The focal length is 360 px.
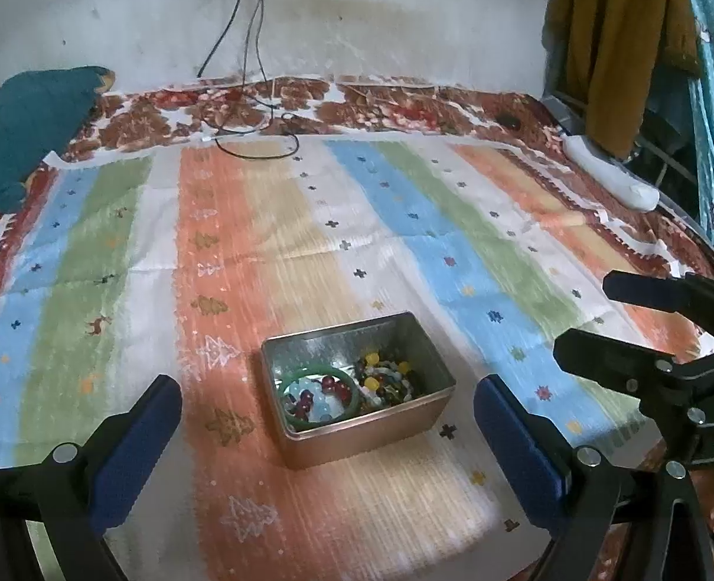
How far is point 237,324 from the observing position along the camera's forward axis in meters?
0.370

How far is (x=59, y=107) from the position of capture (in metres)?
0.594

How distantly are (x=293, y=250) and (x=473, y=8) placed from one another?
45.41 inches

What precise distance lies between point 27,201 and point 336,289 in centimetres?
61.8

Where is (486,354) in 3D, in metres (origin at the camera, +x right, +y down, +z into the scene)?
(0.147, 0.072, 0.391)

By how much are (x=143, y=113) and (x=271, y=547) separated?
0.992 m

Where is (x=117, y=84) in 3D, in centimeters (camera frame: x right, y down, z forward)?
(-71.5, -62.8, 79.4)

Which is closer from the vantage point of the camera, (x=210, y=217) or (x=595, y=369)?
(x=595, y=369)

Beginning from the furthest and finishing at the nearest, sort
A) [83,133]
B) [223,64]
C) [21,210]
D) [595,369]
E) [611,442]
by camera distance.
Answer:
1. [223,64]
2. [83,133]
3. [21,210]
4. [611,442]
5. [595,369]

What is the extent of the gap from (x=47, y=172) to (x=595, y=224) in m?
1.234

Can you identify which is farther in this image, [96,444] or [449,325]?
[449,325]

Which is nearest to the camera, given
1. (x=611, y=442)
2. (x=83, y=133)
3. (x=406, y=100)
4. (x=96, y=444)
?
(x=96, y=444)

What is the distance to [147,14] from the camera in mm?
683

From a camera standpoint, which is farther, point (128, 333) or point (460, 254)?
point (460, 254)

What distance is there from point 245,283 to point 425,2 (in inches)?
43.85

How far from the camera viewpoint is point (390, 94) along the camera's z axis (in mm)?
1014

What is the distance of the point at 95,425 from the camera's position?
248mm

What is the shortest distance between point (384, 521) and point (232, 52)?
45.35 inches

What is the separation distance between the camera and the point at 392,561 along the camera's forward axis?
0.701 ft

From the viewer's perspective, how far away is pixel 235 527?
0.218 meters

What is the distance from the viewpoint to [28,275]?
1.170ft

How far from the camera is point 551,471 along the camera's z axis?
6.6 cm

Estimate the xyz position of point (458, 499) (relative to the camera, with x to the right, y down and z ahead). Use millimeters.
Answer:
(87, 173, 258)
